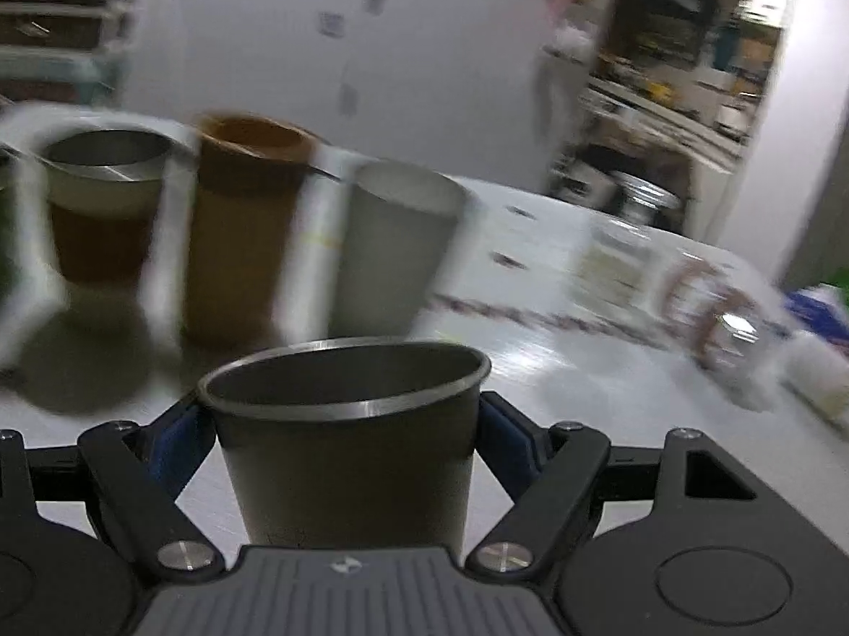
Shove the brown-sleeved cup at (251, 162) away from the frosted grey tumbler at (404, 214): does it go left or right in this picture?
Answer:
left
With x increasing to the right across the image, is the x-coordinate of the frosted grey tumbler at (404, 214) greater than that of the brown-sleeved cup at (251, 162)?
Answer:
yes
